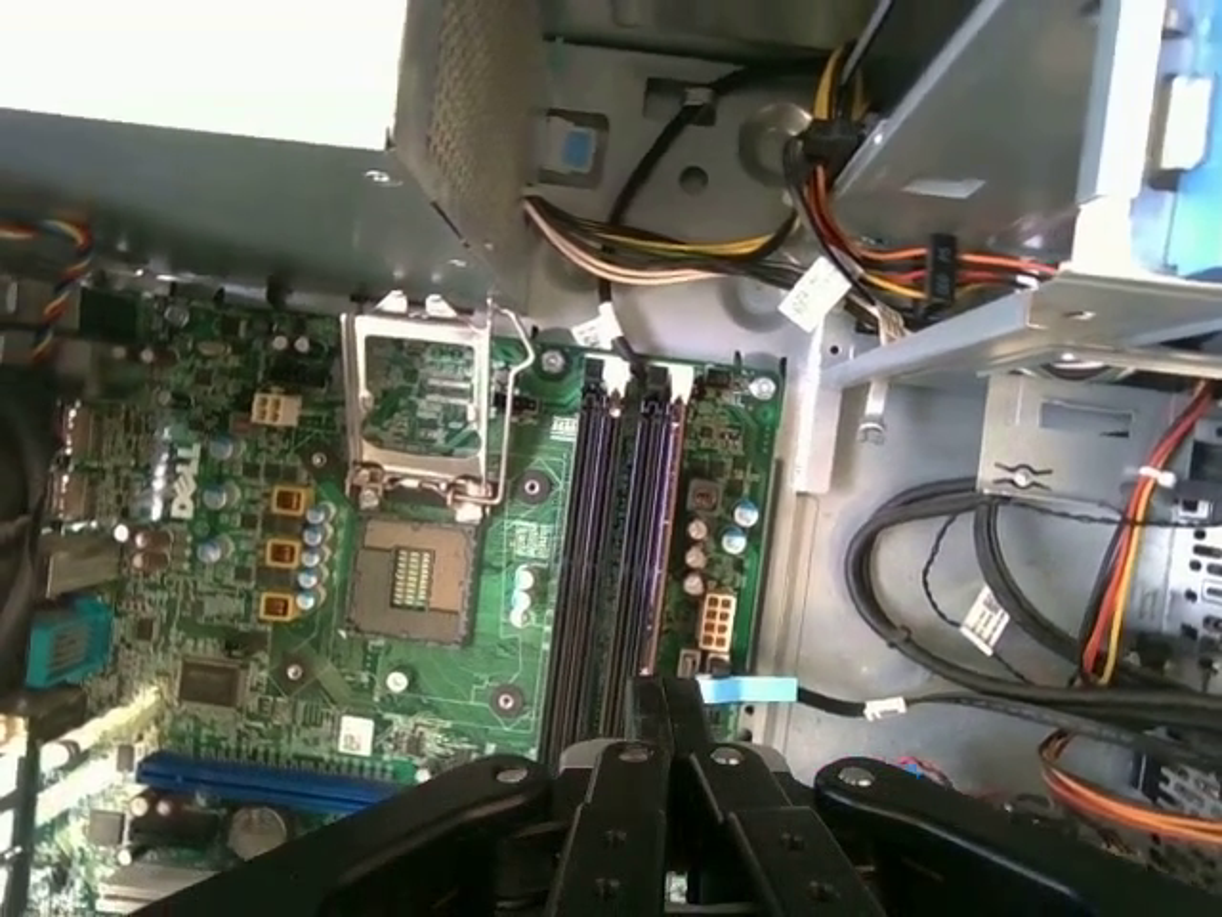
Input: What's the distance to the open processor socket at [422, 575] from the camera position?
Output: About 26.2 cm
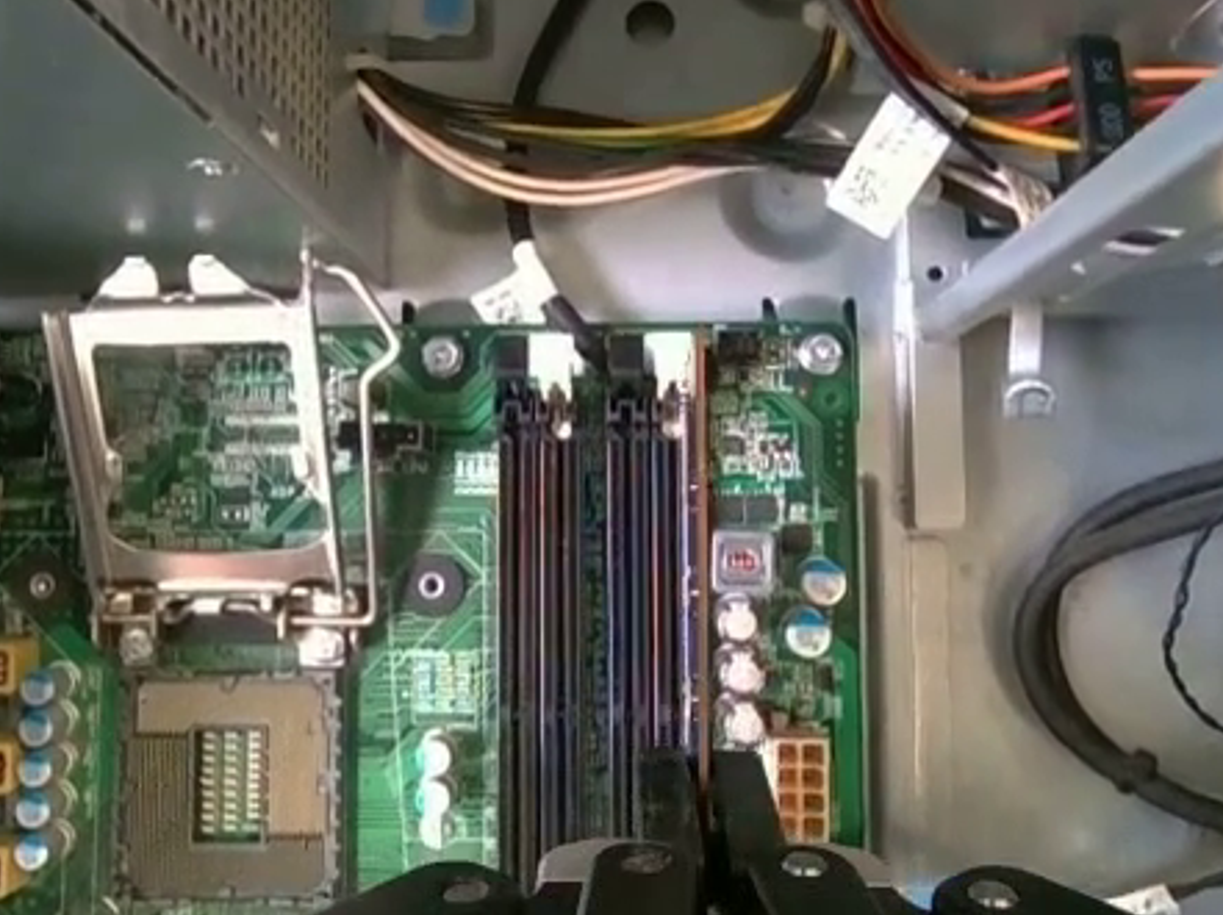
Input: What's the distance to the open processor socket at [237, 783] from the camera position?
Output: About 20.5 cm
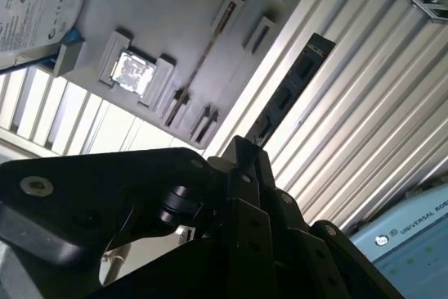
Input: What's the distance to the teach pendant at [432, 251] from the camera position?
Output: About 41.9 cm
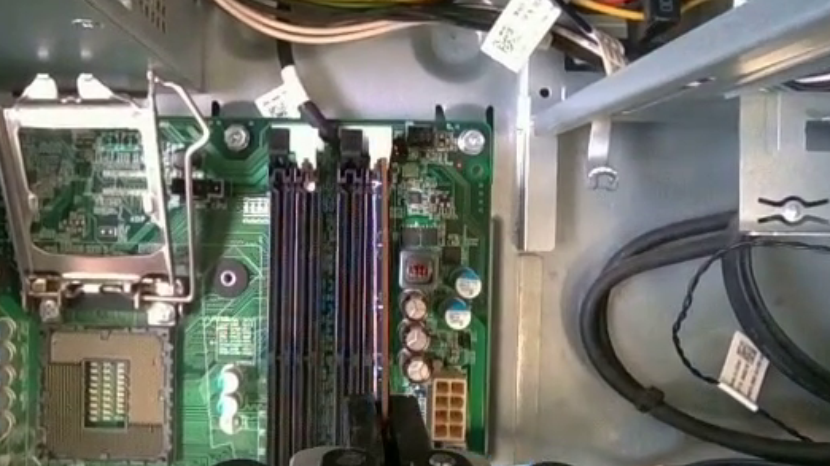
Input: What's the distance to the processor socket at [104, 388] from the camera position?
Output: About 19.6 cm
